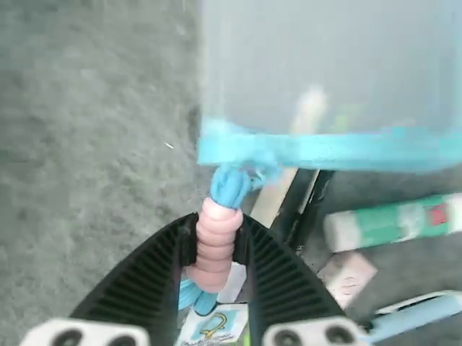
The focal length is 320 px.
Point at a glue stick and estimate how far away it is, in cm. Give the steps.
Location: (435, 215)
Edges: (391, 204), (397, 242)
Apparent span = sqrt((397 - 391)^2 + (242 - 204)^2) = 38 px
Real span: about 1.9 cm
Depth = focal length * real span / apparent span = 320 * 1.9 / 38 = 16.0 cm
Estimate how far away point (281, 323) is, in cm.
8.1
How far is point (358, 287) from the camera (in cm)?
15.9
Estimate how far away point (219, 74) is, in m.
0.15
